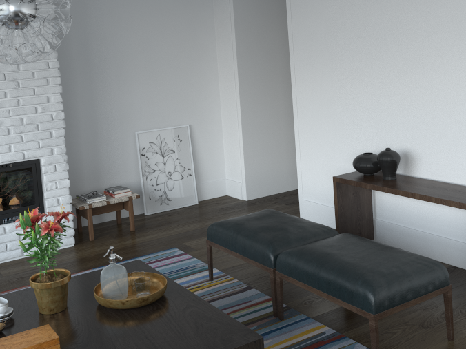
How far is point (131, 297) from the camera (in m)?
3.195
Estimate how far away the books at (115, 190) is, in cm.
603.0
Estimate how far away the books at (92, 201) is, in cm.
587.3
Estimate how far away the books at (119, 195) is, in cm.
602.6
